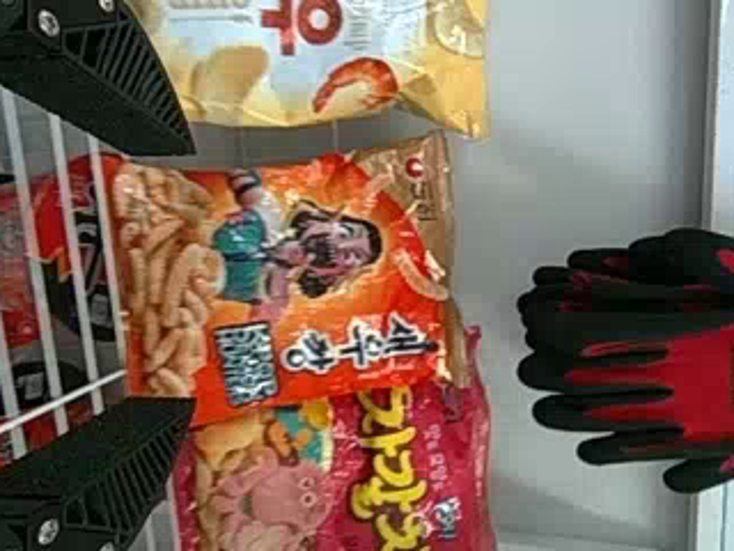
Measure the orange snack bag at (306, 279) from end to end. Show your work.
Actual size ≈ 19.8 cm
Opposite edges: (122, 294), (447, 269)
Size in pixels = √((447 − 122)² + (294 − 269)²) = 326 px
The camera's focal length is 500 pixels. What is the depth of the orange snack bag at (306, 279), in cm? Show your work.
Depth = focal length × actual size / size in pixels = 500 × 19.8 / 326 = 30.4 cm
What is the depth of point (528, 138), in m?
0.35
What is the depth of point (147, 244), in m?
0.29
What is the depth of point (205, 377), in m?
0.29
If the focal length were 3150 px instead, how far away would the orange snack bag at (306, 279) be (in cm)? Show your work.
Depth = focal length × actual size / size in pixels = 3150 × 19.8 / 326 = 191.3 cm
